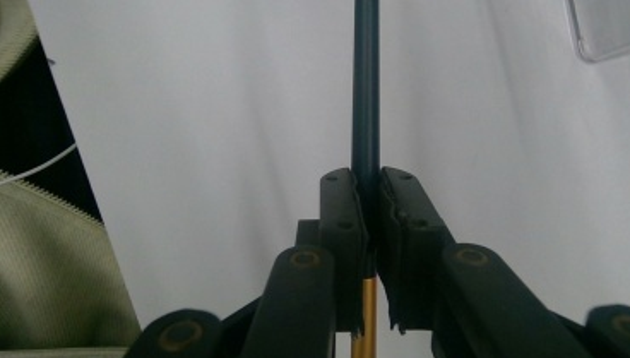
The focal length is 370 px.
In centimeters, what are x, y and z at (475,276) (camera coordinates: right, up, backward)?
(2.8, -1.7, -6.3)

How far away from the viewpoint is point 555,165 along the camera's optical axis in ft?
0.59

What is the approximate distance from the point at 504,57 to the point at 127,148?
19.1 centimetres

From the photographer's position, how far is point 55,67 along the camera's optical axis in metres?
0.18

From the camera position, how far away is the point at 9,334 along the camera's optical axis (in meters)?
0.23

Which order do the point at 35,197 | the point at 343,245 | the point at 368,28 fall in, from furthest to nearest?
the point at 35,197 → the point at 368,28 → the point at 343,245

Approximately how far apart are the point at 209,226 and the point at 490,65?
0.16 meters

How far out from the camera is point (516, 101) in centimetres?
17.9

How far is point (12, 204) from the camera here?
214 millimetres

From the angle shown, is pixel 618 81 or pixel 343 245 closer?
pixel 343 245

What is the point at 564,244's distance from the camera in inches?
7.27

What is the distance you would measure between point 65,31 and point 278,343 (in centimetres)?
19.8

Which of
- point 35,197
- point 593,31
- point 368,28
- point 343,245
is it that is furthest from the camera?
point 35,197

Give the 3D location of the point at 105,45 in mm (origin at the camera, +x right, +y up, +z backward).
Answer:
(-101, 65, -183)

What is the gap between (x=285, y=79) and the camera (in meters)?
0.18

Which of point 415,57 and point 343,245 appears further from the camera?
point 415,57

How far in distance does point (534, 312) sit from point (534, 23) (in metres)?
0.17

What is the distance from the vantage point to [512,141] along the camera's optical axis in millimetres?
181

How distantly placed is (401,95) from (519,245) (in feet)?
0.32

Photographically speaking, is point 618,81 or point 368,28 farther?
point 618,81

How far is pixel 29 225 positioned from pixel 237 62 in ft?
0.51

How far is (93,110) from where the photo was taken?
0.19m

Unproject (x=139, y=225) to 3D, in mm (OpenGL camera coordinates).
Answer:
(-88, -23, -191)
